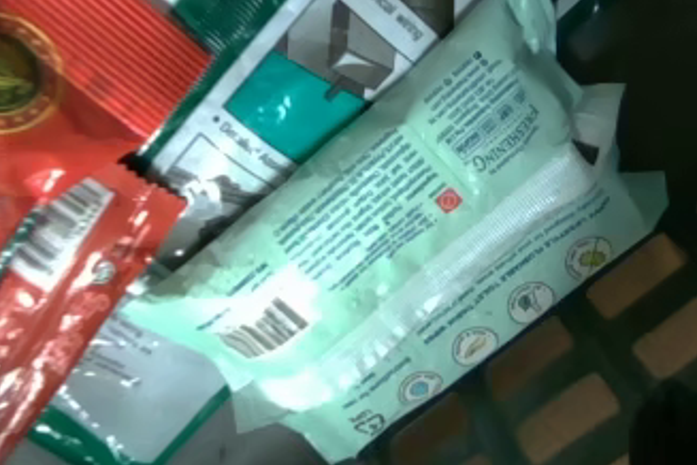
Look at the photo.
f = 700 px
[request] Work out the camera-relative left/right, up/down and forward/back move that takes the barcode at (256, 338) to the spot where the slim red pack at (86, 252) is. Give it in cm. Positive means right and down and forward. Answer in JSON.
[reply] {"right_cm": -4.4, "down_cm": -2.2, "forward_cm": -0.1}
[request] In terms of the image's left and right, which way does the packet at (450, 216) go to reach the barcode? Answer in JSON.
[reply] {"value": "left"}
[request] To drag the packet across to the barcode, does it go up or down in the image? Answer in JSON.
[reply] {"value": "down"}
